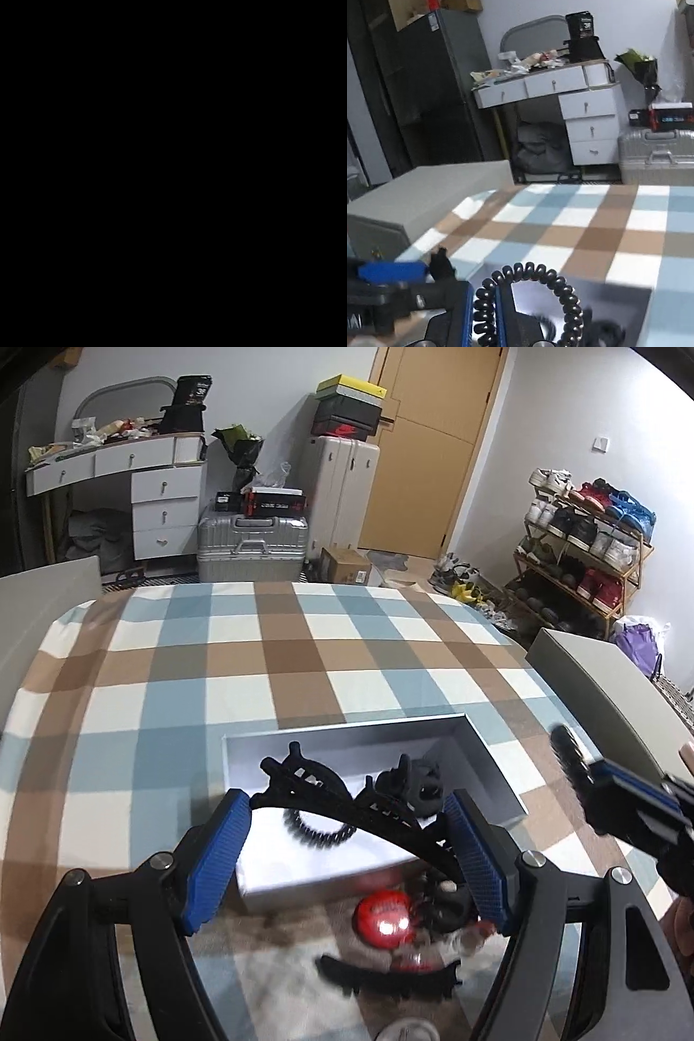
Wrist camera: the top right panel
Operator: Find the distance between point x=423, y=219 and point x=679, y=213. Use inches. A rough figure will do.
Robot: 19 inches.
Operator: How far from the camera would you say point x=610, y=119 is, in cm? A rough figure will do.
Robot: 165 centimeters.
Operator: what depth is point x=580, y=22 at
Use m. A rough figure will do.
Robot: 1.53 meters.
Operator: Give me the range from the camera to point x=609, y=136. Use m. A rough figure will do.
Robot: 1.69 meters.
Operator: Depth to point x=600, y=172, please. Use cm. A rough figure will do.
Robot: 182 centimeters.
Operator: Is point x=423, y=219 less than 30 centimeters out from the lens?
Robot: No.
